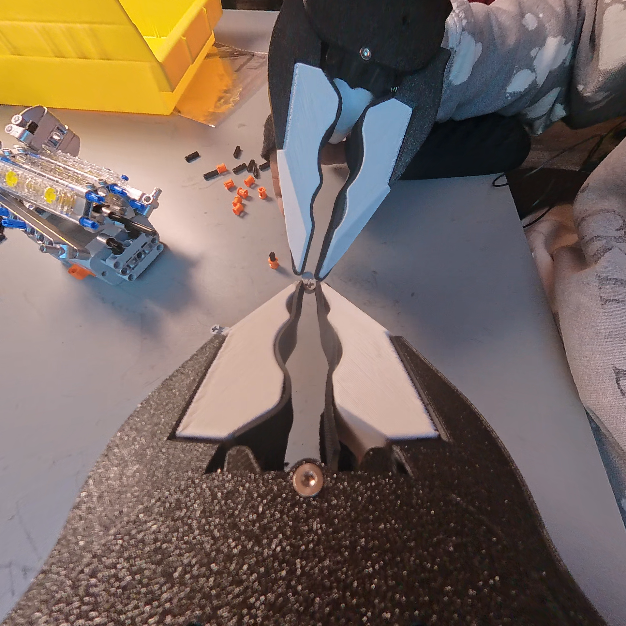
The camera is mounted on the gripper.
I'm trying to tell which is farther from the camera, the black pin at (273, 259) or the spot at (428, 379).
The black pin at (273, 259) sits farther back.
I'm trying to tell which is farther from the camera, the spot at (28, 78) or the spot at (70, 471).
The spot at (28, 78) sits farther back.
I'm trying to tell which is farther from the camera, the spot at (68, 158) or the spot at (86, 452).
The spot at (68, 158) sits farther back.
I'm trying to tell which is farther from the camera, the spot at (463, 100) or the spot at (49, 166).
The spot at (463, 100) sits farther back.
